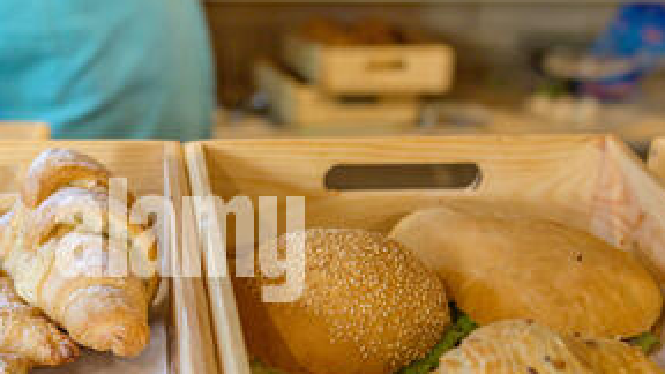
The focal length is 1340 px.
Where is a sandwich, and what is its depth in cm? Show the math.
Position in the image: (536, 273)
Edge pixels: (393, 229), (661, 315)
Size in the image = sqrt((661 - 393)^2 + (315 - 229)^2) = 281 px
Physical size ≈ 12.1 cm
Depth = focal length * physical size / size in the image = 1340 * 12.1 / 281 = 57.7 cm
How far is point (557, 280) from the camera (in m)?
0.570
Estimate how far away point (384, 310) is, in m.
0.555
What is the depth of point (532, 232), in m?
0.596
